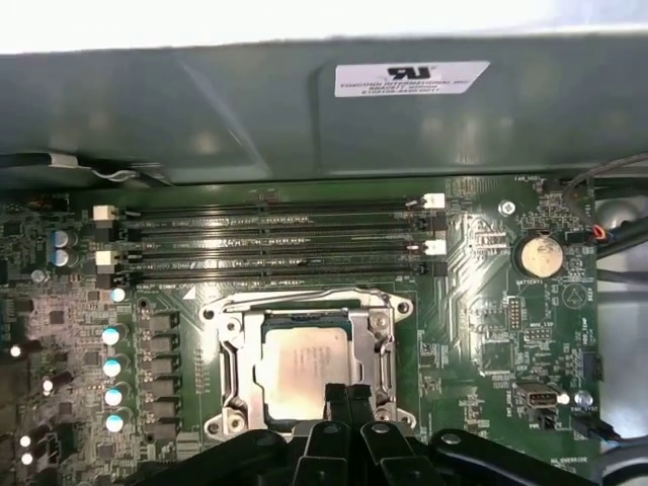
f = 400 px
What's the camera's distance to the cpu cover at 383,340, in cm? 19 centimetres
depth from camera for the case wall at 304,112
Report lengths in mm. 103 millimetres
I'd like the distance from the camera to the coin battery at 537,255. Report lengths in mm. 189 millimetres
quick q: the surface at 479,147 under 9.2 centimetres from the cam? Nope
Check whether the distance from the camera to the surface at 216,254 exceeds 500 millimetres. Nope
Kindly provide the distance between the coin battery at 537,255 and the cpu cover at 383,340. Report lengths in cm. 8 centimetres
